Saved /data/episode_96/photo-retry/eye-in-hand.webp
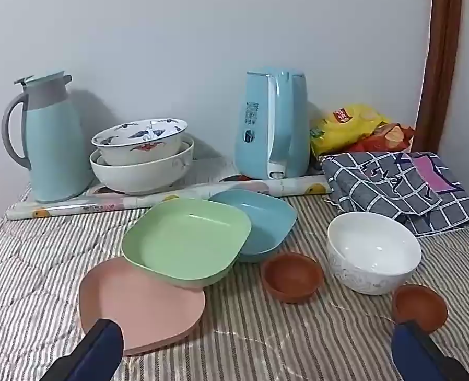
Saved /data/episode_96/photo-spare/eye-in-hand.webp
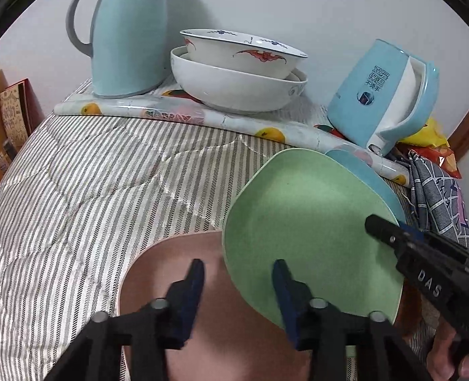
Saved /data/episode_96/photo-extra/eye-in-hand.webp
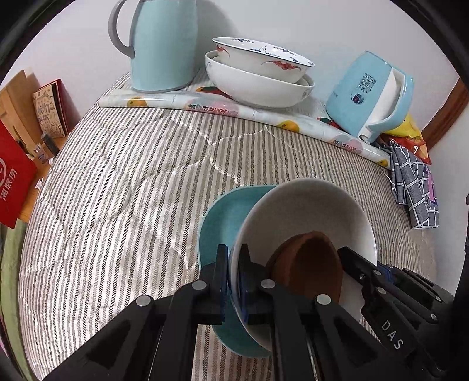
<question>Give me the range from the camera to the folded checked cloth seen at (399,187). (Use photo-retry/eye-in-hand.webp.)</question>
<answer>511 mm</answer>
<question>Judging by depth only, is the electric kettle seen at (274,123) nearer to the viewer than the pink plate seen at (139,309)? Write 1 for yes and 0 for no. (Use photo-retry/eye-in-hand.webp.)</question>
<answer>0</answer>
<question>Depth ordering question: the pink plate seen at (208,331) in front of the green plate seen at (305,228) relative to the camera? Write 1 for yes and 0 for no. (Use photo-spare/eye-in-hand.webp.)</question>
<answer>1</answer>
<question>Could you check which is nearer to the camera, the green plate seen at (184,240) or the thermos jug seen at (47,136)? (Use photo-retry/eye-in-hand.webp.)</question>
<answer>the green plate</answer>
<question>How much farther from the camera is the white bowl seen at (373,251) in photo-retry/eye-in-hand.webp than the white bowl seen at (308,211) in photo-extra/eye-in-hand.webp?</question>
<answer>260 mm</answer>
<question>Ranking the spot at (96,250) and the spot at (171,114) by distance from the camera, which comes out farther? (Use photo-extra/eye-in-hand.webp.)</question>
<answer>the spot at (171,114)</answer>
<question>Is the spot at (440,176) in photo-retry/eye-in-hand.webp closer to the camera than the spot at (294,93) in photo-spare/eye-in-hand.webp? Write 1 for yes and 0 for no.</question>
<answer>0</answer>
